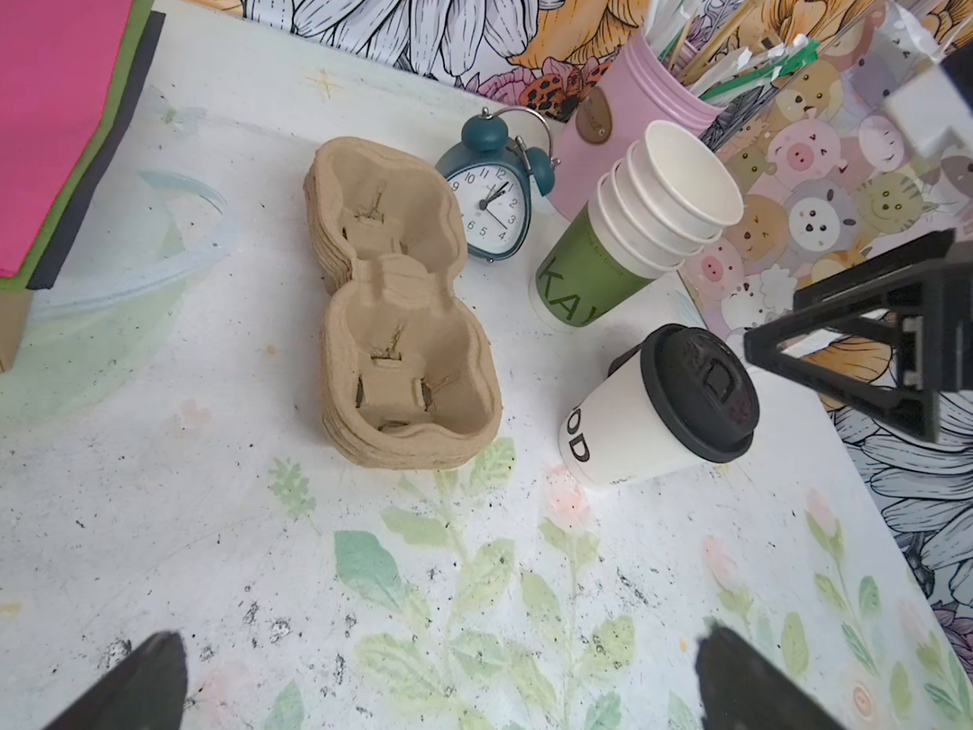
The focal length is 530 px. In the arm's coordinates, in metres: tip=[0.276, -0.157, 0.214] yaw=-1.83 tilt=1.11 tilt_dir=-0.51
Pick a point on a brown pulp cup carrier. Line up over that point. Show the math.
Brown pulp cup carrier: at (409, 388)
Where the gripper would land: (242, 713)
Offset right in the picture ≈ 0.066 m
Offset up in the picture ≈ 0.165 m
Picture right, in the arm's axes = (cos(yaw), sin(yaw)) = (cos(-1.83), sin(-1.83)) = (-0.256, -0.967)
Picture up, in the arm's axes = (-sin(yaw), cos(yaw)) = (0.967, -0.256)
Move = offset right * picture right + offset up * picture up = 0.066 * (-0.256, -0.967) + 0.165 * (0.967, -0.256) = (0.143, -0.106) m
Goal = tip + move = (0.276, -0.157) + (0.143, -0.106) = (0.419, -0.263) m
Distance to move = sqrt(0.143^2 + (-0.106)^2) = 0.178 m
Already lined up (within 0.02 m)? 0.178 >= 0.02, so no
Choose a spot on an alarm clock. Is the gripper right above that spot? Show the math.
Alarm clock: at (487, 167)
Where the gripper would land: (242, 713)
Offset right in the picture ≈ 0.101 m
Offset up in the picture ≈ 0.328 m
Picture right, in the arm's axes = (cos(yaw), sin(yaw)) = (cos(-1.83), sin(-1.83)) = (-0.256, -0.967)
Picture up, in the arm's axes = (-sin(yaw), cos(yaw)) = (0.967, -0.256)
Move = offset right * picture right + offset up * picture up = 0.101 * (-0.256, -0.967) + 0.328 * (0.967, -0.256) = (0.291, -0.182) m
Goal = tip + move = (0.276, -0.157) + (0.291, -0.182) = (0.567, -0.339) m
Distance to move = sqrt(0.291^2 + (-0.182)^2) = 0.343 m
Lined up (within 0.02 m)? 0.343 >= 0.02, so no
